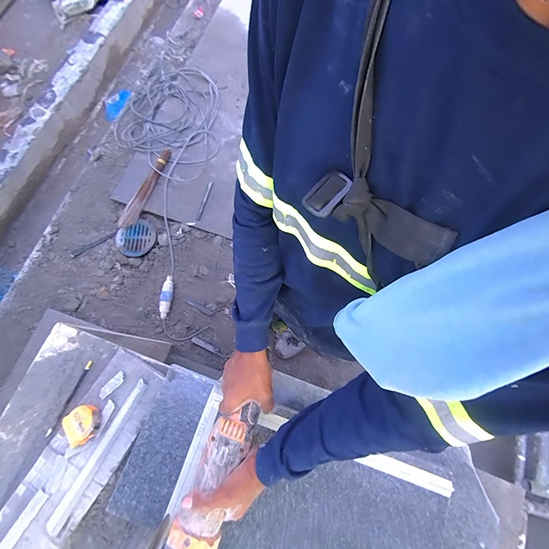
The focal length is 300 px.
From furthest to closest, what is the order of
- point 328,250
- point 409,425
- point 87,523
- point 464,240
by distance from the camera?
point 87,523, point 409,425, point 328,250, point 464,240

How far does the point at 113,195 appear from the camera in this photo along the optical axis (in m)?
1.513

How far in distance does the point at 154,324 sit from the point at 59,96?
4.648 ft

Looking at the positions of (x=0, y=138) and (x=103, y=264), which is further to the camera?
(x=0, y=138)

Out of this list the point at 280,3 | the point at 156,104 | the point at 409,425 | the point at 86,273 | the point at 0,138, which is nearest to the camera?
the point at 280,3

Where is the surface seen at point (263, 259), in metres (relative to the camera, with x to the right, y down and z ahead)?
(-0.016, -0.023, 0.443)

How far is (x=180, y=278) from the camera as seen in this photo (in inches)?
56.32

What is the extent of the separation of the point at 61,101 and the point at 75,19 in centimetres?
60.9

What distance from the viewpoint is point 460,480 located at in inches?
20.87

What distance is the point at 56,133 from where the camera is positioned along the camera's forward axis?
168.7 cm

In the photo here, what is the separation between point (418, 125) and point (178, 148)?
1629 mm

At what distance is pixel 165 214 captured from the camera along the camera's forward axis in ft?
4.912

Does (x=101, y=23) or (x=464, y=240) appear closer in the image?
(x=464, y=240)

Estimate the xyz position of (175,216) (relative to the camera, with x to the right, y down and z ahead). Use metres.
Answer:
(-0.498, -0.291, 1.498)

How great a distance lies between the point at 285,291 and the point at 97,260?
4.312ft

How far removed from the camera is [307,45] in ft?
0.691

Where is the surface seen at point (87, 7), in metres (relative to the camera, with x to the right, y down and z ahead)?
(-1.138, -1.627, 1.810)

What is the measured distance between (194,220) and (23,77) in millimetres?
1560

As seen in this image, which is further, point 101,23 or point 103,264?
point 101,23

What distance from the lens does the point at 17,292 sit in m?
1.382

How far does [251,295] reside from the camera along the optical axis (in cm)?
45.1

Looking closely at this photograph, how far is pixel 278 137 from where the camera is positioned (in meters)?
0.279

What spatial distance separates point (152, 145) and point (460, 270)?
1709 mm
